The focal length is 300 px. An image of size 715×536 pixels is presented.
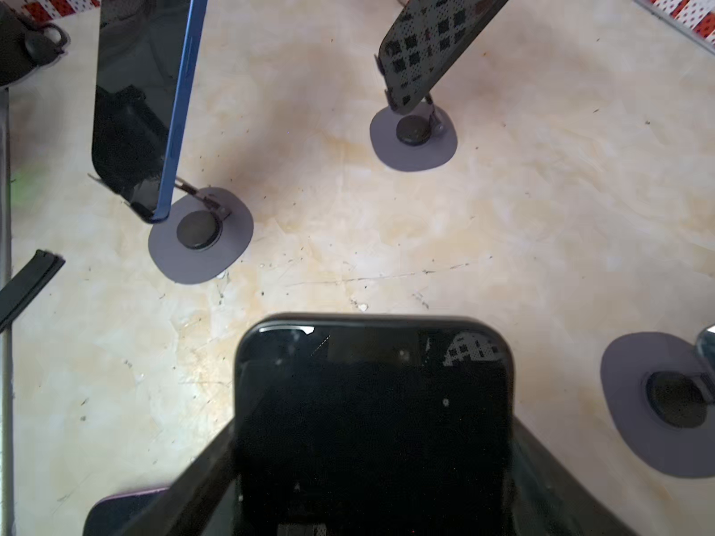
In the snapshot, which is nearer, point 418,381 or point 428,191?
point 418,381

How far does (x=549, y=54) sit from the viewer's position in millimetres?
322

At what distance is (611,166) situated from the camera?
10.37 inches

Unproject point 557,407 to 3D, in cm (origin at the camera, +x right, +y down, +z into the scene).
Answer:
(13.4, 8.7, 19.6)

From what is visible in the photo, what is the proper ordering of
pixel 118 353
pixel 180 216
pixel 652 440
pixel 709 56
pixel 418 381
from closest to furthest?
pixel 418 381, pixel 652 440, pixel 118 353, pixel 180 216, pixel 709 56

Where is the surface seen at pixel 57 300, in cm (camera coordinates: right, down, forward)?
(-23.6, 2.4, 24.7)

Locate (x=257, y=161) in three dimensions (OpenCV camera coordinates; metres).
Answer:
(-0.095, -0.095, 0.289)

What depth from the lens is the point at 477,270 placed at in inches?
9.24

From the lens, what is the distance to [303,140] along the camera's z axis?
29.6 centimetres

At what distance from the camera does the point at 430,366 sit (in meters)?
0.075

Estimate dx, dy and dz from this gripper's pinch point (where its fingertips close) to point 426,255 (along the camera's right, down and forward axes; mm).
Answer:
(54, -58, 147)

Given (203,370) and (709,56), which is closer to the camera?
(203,370)

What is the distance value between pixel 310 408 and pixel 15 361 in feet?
0.935

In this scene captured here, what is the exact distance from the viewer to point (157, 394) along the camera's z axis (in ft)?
0.710

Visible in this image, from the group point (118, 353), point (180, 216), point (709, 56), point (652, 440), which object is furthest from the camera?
point (709, 56)

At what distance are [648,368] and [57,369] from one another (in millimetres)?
418

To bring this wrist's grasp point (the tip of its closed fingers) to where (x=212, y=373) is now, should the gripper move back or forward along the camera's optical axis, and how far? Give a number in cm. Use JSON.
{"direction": "forward", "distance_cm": 12.4}

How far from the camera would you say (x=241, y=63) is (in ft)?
1.126

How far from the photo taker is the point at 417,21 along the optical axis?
8.24 inches

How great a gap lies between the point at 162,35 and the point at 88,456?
243mm

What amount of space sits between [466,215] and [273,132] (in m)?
0.202

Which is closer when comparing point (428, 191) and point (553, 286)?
point (553, 286)

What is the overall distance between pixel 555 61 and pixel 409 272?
29.1 cm

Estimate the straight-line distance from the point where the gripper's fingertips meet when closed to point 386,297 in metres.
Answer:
0.140

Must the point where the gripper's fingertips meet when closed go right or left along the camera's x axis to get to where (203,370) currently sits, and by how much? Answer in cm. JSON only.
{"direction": "left", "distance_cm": 11.3}

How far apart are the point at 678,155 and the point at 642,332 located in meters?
0.177

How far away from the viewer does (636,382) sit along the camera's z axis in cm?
19.7
